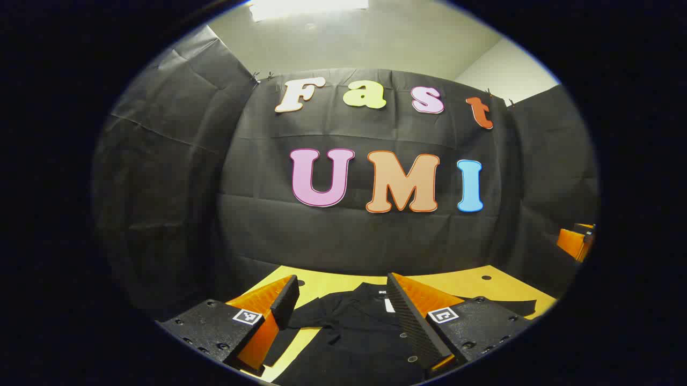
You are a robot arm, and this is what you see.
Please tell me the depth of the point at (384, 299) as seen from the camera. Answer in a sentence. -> It's roughly 427 mm from the lens.
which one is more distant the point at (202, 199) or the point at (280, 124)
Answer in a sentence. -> That's the point at (280, 124).
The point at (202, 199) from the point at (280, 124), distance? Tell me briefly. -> Close to 605 mm.
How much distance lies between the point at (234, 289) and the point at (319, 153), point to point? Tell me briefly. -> Somewhere around 987 mm.
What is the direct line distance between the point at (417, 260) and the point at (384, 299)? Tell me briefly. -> Straight line: 333 mm.
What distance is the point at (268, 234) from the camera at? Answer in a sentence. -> It's about 724 mm away.
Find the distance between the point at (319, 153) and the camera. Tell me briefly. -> 760 mm.
